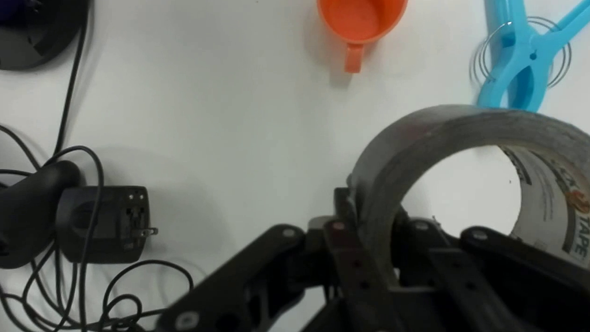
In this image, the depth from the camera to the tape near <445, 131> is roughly 118 mm.
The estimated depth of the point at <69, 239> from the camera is 266 mm.
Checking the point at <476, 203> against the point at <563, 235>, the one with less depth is the point at <563, 235>.
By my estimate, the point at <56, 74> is 289 mm from the camera.
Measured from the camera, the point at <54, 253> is 319 mm away.
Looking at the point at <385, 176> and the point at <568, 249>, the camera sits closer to the point at <385, 176>.
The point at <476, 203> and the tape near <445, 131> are 194 mm apart.
